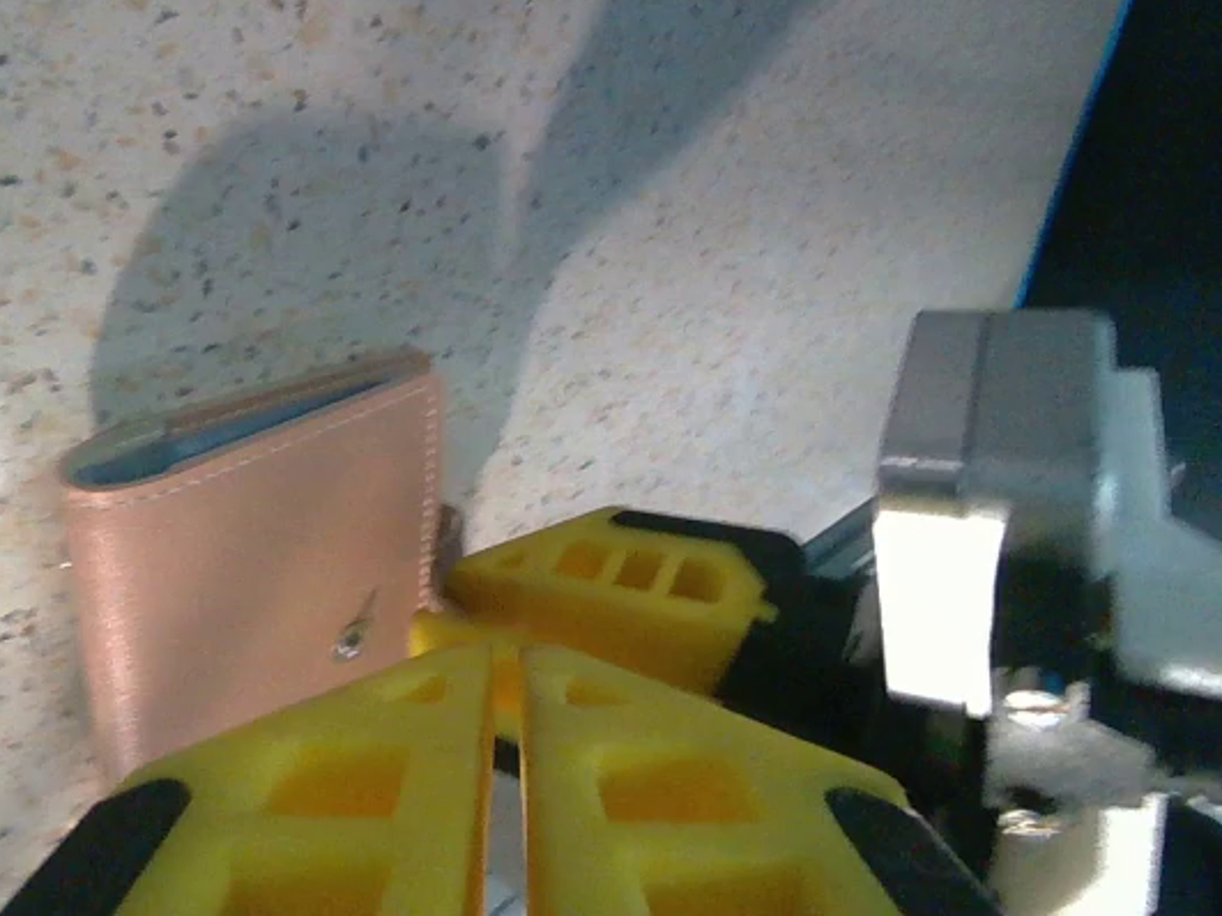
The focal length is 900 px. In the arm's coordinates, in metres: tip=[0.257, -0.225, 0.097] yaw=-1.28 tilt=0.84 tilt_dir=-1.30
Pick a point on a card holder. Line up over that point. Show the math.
Card holder: at (254, 530)
Spot straight below the gripper: (109, 407)
Offset right in the image ≈ 0.011 m
Offset up in the image ≈ -0.021 m
Image right, in the arm's axes = (cos(yaw), sin(yaw)) = (cos(-1.28), sin(-1.28)) = (0.287, -0.958)
Image up, in the arm's axes = (-sin(yaw), cos(yaw)) = (0.958, 0.287)
Move = offset right × image right + offset up × image up = 0.011 × (0.287, -0.958) + (-0.021) × (0.958, 0.287) = (-0.017, -0.017) m
Target = tip + move = (0.257, -0.225) + (-0.017, -0.017) = (0.240, -0.242) m
Length of the move = √((-0.017)² + (-0.017)²) = 0.024 m
Lined up to begin with (within 0.02 m)? 0.024 ≥ 0.02, so no
